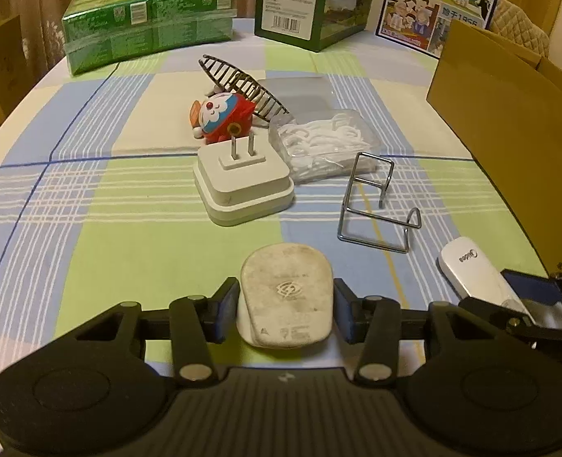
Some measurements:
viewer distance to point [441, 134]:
0.31 m
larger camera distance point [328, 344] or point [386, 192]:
Point [386, 192]
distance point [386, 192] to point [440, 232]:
0.06 m
